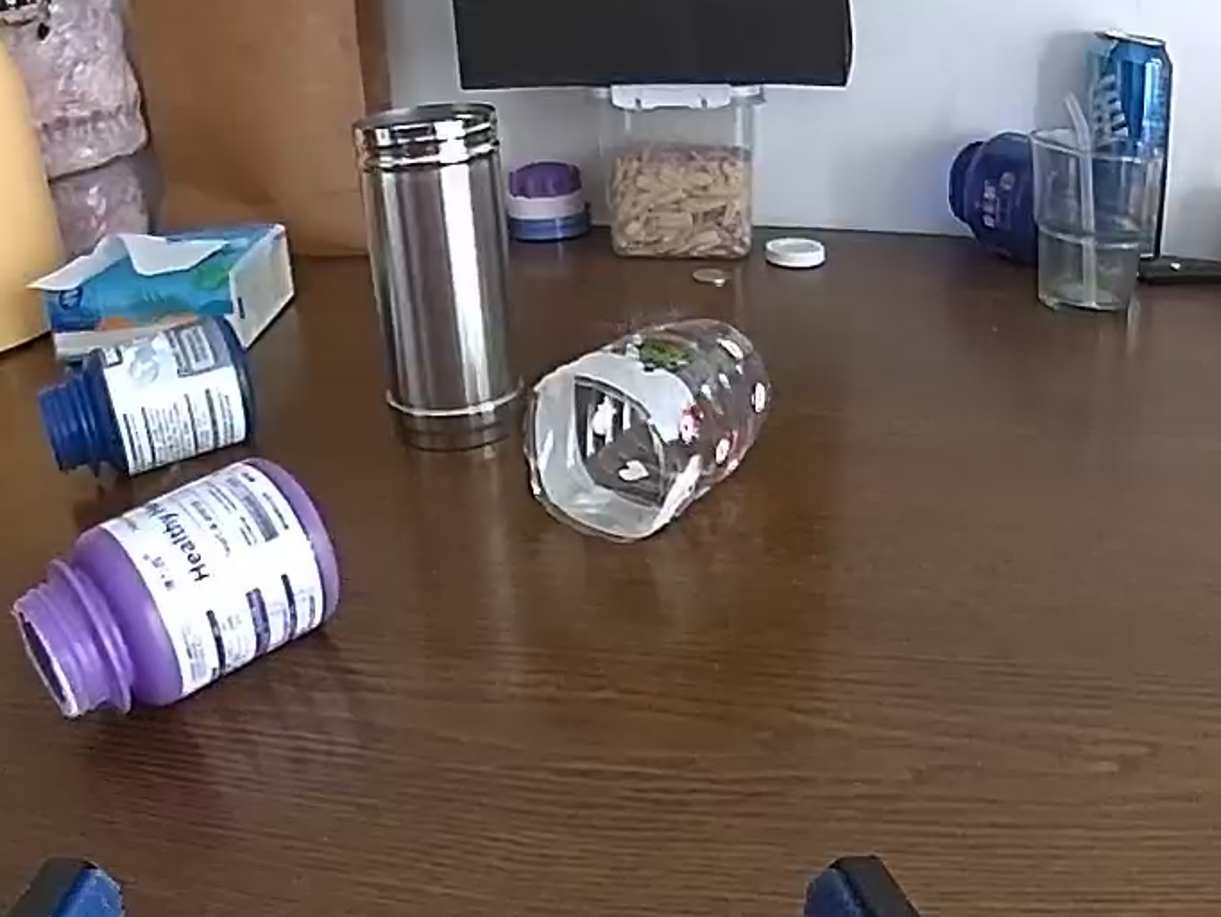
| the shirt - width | Not found. |
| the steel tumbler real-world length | 0.154 metres. |
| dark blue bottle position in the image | (151, 398) |
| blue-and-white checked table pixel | No blue-and-white checked table in view. |
